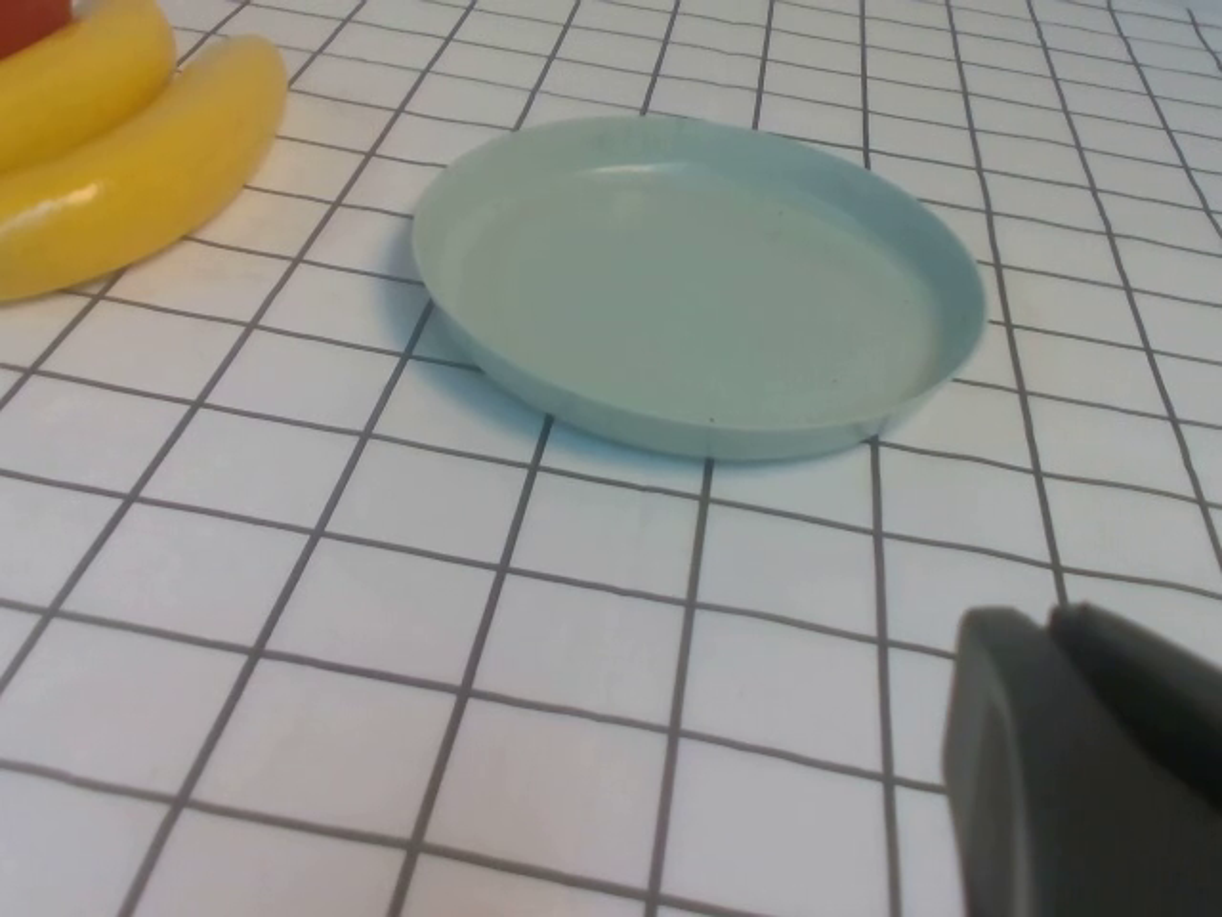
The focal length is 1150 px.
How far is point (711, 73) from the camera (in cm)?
55.3
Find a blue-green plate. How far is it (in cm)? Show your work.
Position in the image: (697, 279)
Edges: (412, 232), (975, 345)
Span in the image = √((975 - 412)² + (345 - 232)²) = 574 px
Actual span ≈ 18.7 cm
Depth = focal length × actual span / span in the image = 1150 × 18.7 / 574 = 37.5 cm
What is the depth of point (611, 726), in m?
0.27
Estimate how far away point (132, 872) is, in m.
0.23
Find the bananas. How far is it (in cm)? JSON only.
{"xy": [136, 165], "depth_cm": 36.9}
